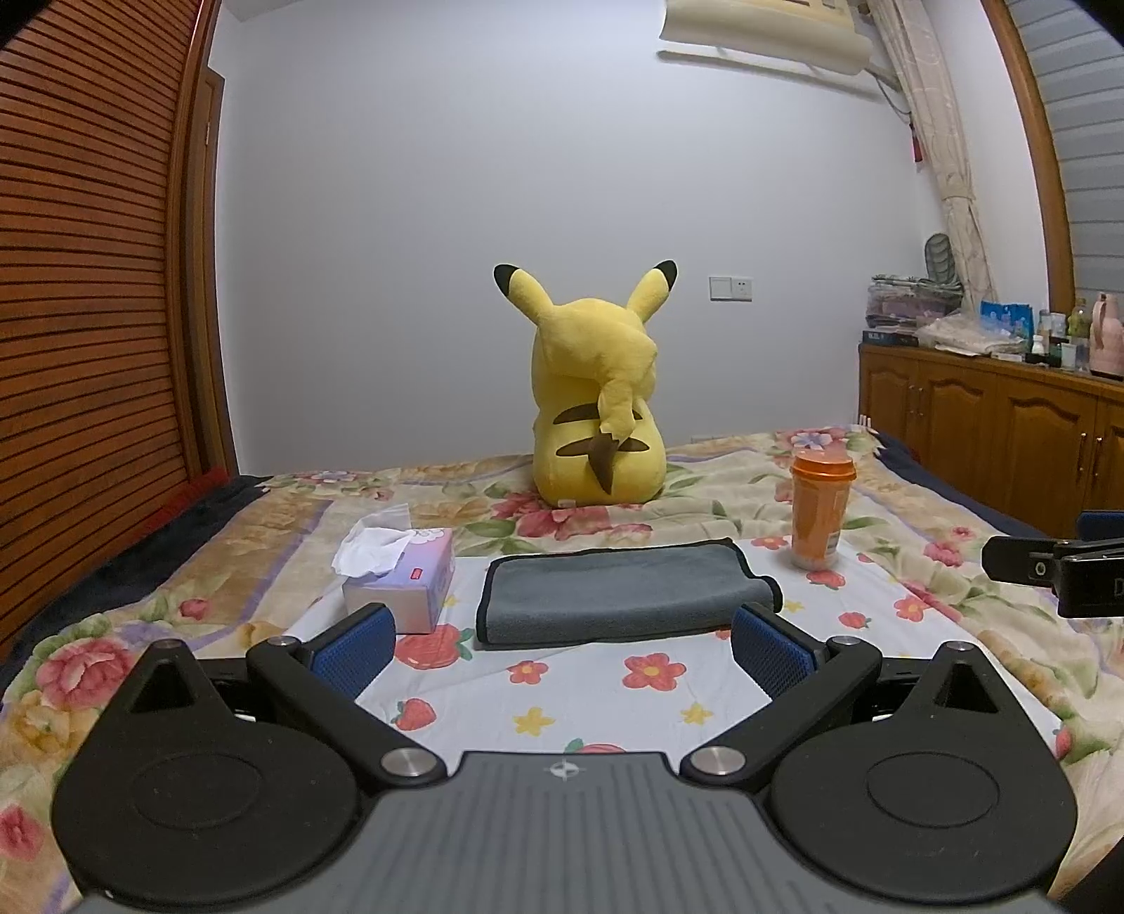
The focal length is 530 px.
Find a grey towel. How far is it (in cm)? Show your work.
Position in the image: (595, 595)
Endpoints: (479, 605), (775, 582)
Size in pixels = √((775 − 479)² + (605 − 582)²) = 297 px
True size ≈ 29.4 cm
Depth = focal length × true size ÷ size in pixels = 530 × 29.4 ÷ 297 = 52.5 cm
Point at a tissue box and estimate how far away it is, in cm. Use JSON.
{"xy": [415, 588], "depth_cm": 47.3}
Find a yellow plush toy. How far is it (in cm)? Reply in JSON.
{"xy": [598, 446], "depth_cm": 81.6}
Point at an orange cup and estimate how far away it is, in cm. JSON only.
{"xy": [821, 474], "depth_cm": 53.7}
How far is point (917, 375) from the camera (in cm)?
150.4
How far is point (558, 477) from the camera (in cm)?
85.3
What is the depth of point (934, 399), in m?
1.429
